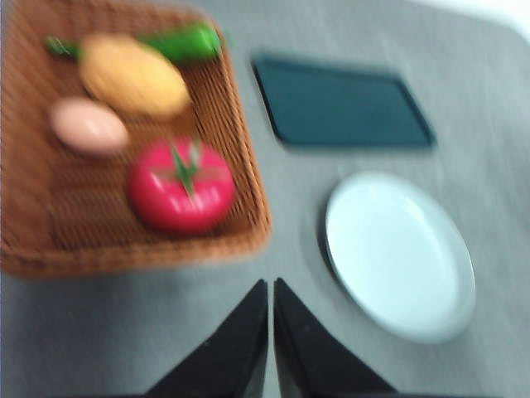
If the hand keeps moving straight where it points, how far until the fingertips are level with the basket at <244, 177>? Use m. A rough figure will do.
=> 0.21
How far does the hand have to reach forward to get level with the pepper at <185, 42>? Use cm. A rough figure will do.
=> 30
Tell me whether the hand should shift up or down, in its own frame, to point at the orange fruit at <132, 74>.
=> up
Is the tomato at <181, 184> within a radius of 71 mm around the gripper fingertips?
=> No
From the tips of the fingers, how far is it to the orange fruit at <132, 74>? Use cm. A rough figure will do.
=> 28
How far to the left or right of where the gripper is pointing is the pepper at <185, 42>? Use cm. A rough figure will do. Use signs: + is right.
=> -9
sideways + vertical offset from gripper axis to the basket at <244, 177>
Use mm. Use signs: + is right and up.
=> [-24, -26]
